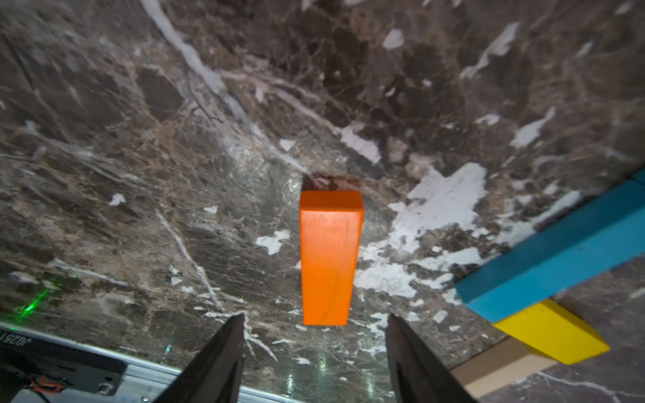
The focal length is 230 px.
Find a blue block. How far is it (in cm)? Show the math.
Position in the image: (491, 290)
Edge pixels: (545, 229), (577, 283)
Span in the image = √((577 - 545)² + (283 - 229)²) = 63 px
Physical span ≈ 3.2 cm
Distance = focal length · physical span / span in the image = 230 · 3.2 / 63 = 11.7 cm
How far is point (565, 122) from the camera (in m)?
0.090
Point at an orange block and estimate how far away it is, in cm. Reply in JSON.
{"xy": [332, 212], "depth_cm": 9.9}
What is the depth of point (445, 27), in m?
0.074
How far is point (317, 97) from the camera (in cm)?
8.7
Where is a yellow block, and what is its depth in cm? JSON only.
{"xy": [545, 325], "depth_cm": 14.1}
